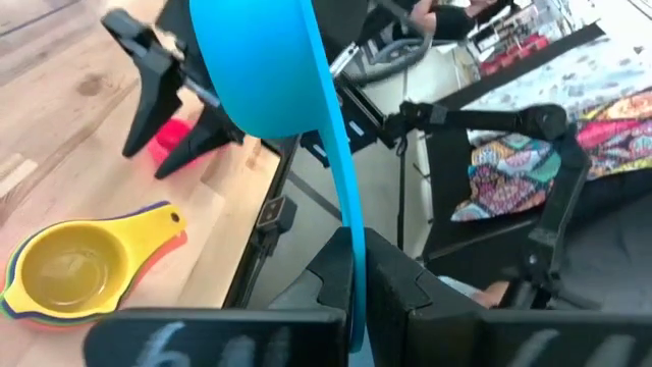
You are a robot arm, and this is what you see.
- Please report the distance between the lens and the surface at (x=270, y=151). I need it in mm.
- Approximately 543 mm
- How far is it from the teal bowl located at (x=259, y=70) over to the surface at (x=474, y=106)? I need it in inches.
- Approximately 144.8 in
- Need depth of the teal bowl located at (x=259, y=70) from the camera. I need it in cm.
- Approximately 9.9 cm
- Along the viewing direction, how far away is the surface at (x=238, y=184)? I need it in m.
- Approximately 0.469 m
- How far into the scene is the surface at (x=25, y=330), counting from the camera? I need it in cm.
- Approximately 25.9 cm
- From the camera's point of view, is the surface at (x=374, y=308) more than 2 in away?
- Yes
